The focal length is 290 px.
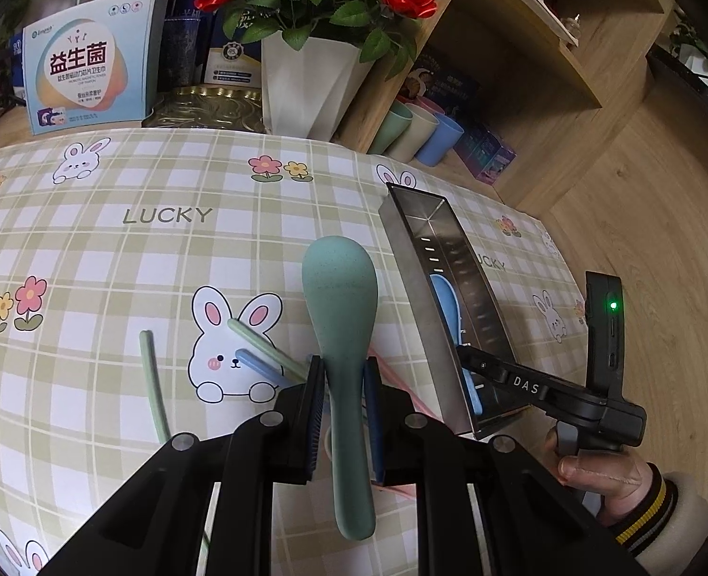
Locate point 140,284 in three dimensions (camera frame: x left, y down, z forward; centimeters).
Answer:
(17.4, -0.3, 19.2)

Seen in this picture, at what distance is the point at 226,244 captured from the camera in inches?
9.71

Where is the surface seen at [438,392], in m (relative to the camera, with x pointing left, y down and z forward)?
(-0.078, 0.095, 0.246)

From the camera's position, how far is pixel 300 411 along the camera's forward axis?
82mm

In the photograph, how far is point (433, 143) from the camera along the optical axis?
0.508 m

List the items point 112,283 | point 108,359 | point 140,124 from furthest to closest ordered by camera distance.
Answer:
point 140,124 > point 112,283 > point 108,359

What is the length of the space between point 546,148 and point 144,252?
2.436 feet

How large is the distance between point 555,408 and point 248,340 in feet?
0.709

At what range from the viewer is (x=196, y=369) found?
18.2cm

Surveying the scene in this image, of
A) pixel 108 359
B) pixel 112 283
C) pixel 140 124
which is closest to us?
pixel 108 359

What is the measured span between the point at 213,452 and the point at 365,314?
8.4 centimetres

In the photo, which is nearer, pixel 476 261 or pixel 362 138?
pixel 476 261

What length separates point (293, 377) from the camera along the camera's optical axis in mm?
209

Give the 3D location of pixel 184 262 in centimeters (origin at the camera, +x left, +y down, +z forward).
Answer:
(14.5, -2.2, 21.9)

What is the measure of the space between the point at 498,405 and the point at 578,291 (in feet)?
1.583

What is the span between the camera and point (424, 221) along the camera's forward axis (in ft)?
1.269

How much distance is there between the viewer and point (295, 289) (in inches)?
9.86

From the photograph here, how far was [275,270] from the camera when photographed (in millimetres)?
253

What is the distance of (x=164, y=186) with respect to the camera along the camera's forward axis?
0.824 feet

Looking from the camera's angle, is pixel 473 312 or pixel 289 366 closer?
pixel 289 366

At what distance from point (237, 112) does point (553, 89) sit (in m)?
0.688

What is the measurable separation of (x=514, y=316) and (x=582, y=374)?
0.686 ft

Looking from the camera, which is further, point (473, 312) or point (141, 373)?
point (473, 312)
